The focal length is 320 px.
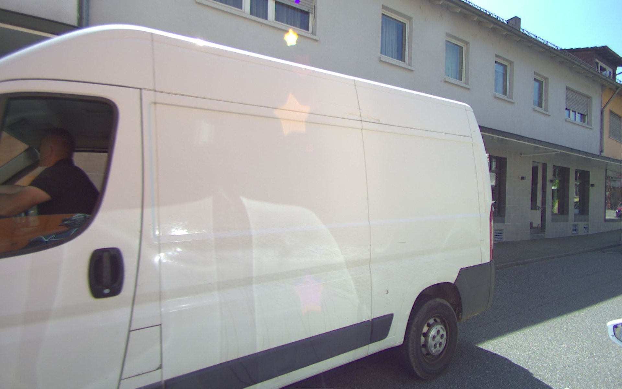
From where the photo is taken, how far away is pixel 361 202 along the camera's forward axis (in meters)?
2.36

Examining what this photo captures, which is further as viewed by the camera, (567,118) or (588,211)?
(588,211)

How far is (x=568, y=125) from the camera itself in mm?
13501

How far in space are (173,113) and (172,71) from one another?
0.24m

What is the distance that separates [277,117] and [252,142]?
0.24 meters

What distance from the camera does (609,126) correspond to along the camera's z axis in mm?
16660

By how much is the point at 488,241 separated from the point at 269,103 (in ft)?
8.42

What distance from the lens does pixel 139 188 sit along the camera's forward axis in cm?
187

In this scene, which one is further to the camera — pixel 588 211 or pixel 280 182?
pixel 588 211

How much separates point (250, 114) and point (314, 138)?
0.47m

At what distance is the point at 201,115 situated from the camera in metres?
1.69

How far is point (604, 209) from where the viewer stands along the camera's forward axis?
58.5 feet

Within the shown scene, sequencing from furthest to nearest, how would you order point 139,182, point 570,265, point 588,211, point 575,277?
1. point 588,211
2. point 570,265
3. point 575,277
4. point 139,182

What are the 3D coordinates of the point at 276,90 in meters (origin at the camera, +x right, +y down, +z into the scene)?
(-0.24, -0.66, 2.07)

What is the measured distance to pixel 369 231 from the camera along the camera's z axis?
2.36 metres

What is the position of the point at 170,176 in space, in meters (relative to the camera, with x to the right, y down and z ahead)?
(-1.50, -0.21, 3.36)

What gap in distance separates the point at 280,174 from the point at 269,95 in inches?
19.1

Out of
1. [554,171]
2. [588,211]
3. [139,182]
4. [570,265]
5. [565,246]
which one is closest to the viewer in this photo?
[139,182]

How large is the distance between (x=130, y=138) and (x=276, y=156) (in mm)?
958

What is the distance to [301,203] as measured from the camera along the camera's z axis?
6.87ft

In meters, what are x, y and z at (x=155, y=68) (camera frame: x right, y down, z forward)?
(-0.83, -0.65, 1.69)

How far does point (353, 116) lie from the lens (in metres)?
2.38
